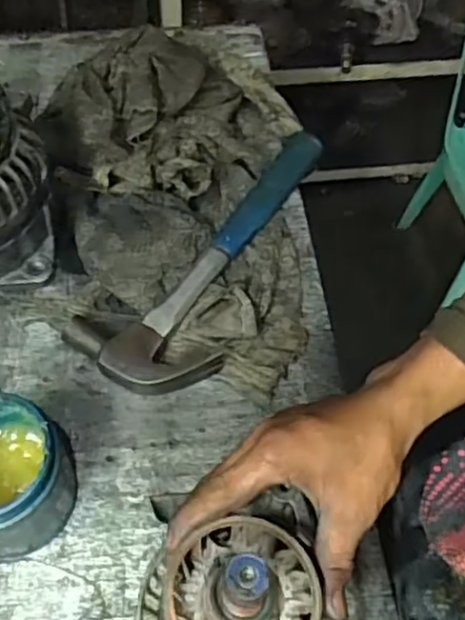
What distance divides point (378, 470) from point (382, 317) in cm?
150.4

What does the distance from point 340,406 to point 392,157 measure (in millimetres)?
1514

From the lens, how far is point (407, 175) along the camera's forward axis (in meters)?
1.846

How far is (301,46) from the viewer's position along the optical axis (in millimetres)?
1440

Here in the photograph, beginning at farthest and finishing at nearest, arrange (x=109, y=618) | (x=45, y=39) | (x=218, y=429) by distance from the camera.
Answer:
(x=45, y=39), (x=218, y=429), (x=109, y=618)

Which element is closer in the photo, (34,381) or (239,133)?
(34,381)

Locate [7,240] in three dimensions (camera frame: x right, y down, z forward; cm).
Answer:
(-18.0, -5.6, 51.1)

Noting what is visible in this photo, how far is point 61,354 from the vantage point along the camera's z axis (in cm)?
57.6

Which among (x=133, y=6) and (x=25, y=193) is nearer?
(x=25, y=193)

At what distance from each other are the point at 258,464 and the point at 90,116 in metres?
0.388

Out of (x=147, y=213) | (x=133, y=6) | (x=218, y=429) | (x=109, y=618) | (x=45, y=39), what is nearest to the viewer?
(x=109, y=618)

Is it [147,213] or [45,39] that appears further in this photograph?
[45,39]

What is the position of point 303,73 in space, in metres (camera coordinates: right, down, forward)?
(0.159, -0.541, 1.487)

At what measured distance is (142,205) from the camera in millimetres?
625

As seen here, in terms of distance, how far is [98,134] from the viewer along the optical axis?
2.007ft

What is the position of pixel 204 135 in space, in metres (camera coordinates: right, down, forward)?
(-0.030, -0.180, 0.666)

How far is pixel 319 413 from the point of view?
1.369ft

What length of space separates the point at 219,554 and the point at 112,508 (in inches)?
5.70

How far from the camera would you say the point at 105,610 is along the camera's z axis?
0.471 meters

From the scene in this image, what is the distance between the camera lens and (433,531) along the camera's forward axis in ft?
1.331

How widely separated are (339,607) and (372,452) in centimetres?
9.1

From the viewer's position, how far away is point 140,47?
0.663 m

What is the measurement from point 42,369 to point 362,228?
141.9cm
